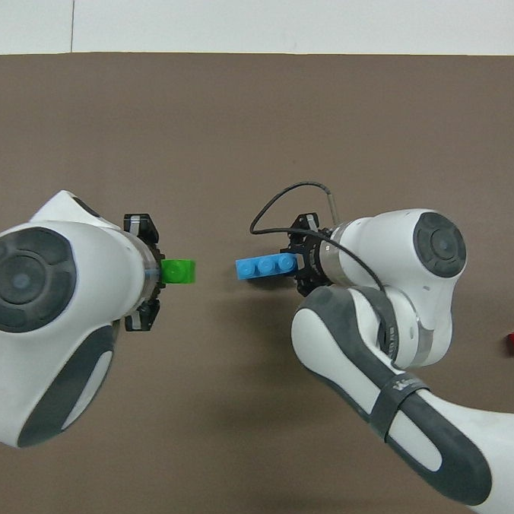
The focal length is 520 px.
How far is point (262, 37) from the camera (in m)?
0.908
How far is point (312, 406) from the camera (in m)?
0.835
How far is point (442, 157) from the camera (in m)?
0.882
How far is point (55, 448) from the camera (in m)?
0.818
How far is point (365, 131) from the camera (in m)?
0.886
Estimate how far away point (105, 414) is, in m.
0.837
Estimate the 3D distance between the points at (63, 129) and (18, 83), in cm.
11.5
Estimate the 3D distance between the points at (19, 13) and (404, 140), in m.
0.710
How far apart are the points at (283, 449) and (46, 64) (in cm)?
76.4
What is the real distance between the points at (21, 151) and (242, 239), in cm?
40.3
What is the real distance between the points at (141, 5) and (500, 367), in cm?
87.0
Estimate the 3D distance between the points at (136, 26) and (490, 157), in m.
0.653
